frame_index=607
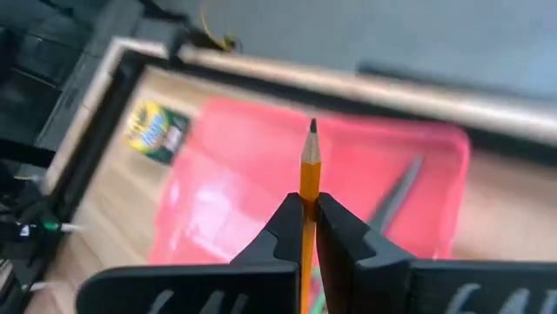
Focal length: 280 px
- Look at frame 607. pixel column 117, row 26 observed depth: 2621 millimetres
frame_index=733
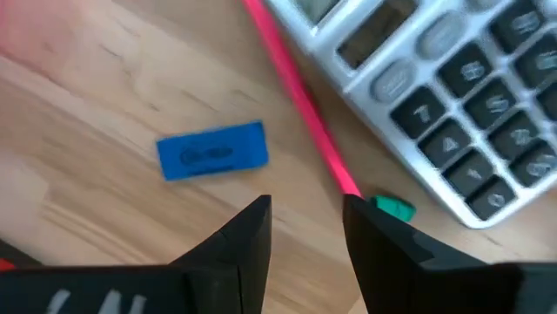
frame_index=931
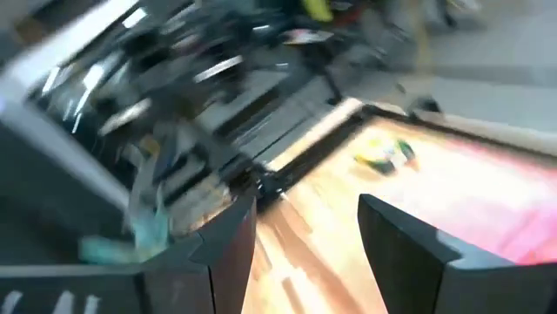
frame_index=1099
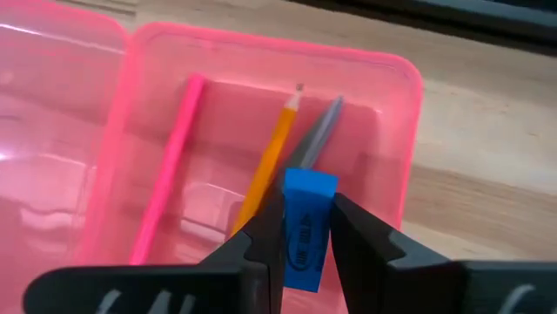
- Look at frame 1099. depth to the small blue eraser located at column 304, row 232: 97 millimetres
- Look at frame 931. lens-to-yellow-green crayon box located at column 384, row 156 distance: 546 millimetres
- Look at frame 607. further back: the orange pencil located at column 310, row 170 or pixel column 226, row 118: pixel column 226, row 118
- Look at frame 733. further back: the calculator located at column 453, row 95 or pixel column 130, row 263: pixel column 130, row 263
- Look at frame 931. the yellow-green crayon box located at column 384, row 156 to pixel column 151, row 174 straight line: 974 millimetres
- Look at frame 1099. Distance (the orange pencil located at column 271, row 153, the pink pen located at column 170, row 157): 55 millimetres
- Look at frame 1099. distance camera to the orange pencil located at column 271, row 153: 140 millimetres
